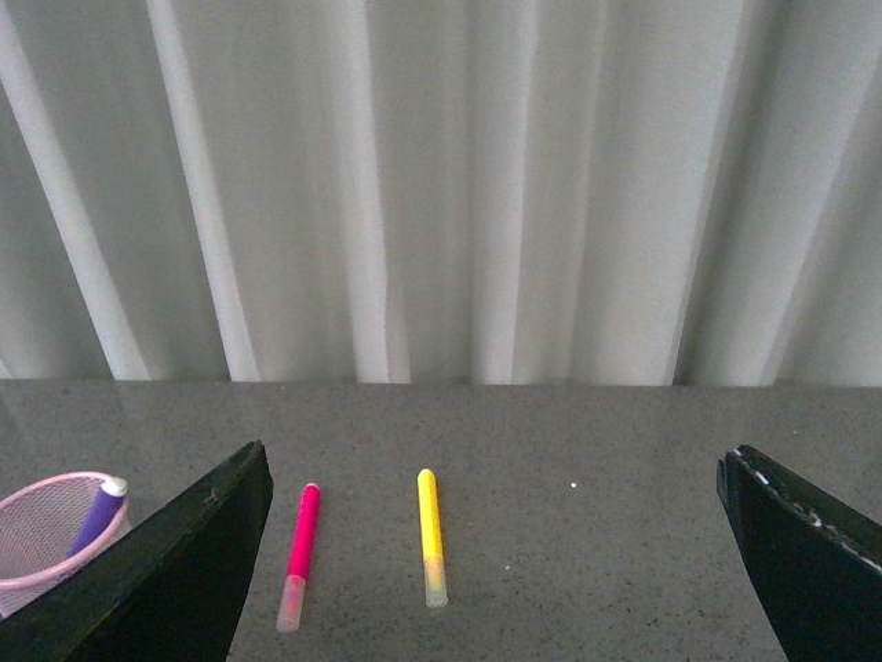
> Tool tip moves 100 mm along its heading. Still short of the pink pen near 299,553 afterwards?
yes
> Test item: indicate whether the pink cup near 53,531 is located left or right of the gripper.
left
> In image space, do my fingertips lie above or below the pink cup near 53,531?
above
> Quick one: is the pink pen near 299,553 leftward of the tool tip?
yes
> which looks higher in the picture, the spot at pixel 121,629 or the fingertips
the fingertips
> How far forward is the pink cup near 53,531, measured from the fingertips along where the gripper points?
19.1 cm
